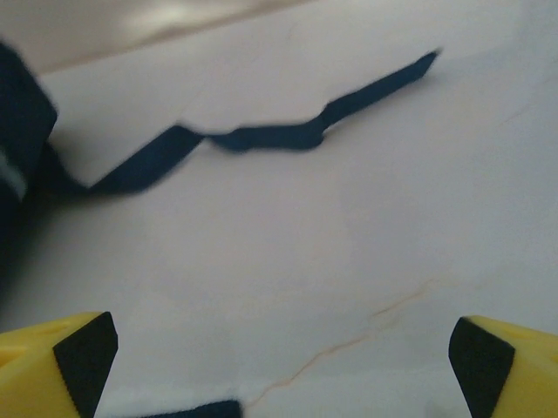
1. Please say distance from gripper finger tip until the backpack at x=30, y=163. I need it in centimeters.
~22.3 cm
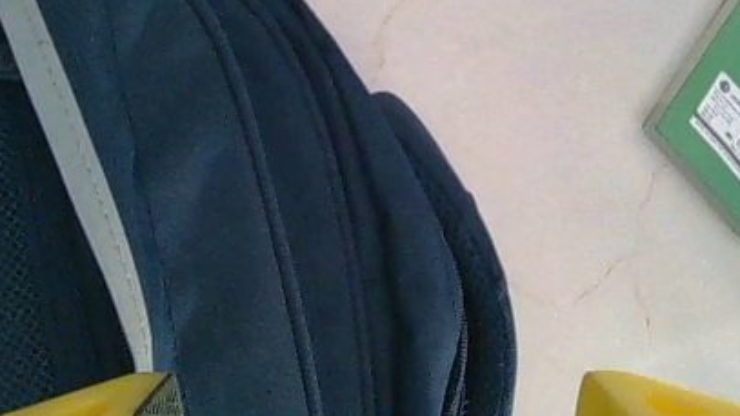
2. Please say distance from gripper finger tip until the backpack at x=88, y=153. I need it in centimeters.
~11.3 cm
